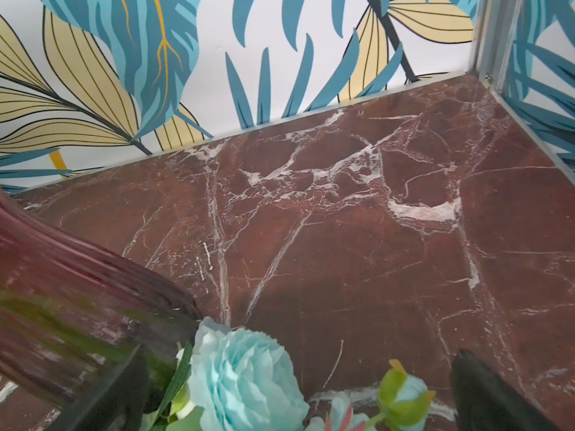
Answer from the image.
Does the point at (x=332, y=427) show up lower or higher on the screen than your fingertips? Lower
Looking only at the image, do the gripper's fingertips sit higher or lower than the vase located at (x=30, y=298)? Lower
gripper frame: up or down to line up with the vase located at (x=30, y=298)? Down
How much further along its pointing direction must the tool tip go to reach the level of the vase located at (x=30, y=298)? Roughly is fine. 59 millimetres
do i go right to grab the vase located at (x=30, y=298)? No
